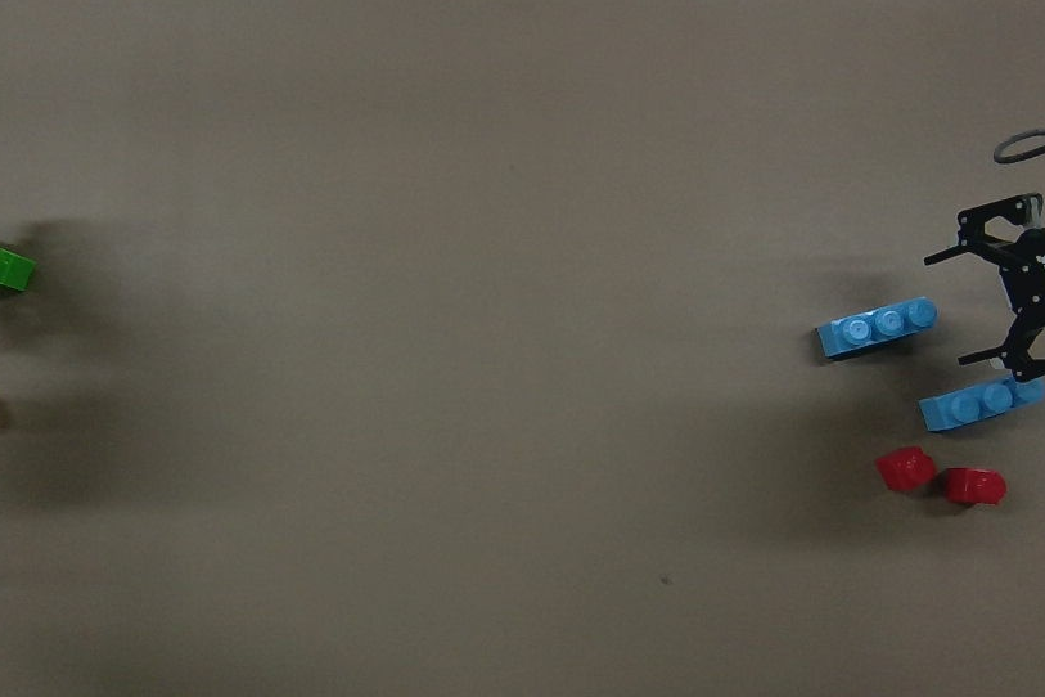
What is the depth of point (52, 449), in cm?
84.3
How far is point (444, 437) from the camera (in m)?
0.848
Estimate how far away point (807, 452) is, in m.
0.847
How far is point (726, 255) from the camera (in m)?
0.872
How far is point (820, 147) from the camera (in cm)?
88.2
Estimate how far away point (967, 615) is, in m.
0.833
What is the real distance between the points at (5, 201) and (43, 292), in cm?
10.3
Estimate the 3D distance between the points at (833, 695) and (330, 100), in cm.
75.1
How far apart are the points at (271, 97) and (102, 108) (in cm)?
17.0
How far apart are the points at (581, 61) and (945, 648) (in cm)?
66.5
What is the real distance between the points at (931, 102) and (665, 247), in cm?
30.8
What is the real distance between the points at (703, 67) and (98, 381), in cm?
67.3
